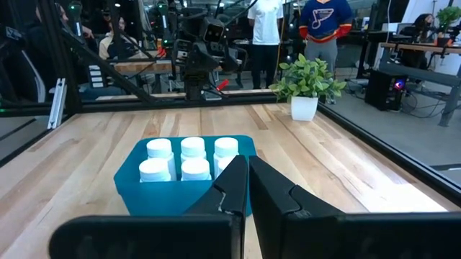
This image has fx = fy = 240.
[request] How far are the teal basket at [162, 198] and the white pot at [303, 104] from each other in cm? No need to be exact. Format: JSON
[reply] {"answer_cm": 44}
[request] What gripper opening do I need for the white pot at [303, 104] in cm? No need to be exact. Format: JSON
[reply] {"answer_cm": 6}
[request] between the teal basket at [162, 198] and the potted plant at [307, 83] which is further from camera
Format: JSON
[reply] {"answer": "potted plant"}
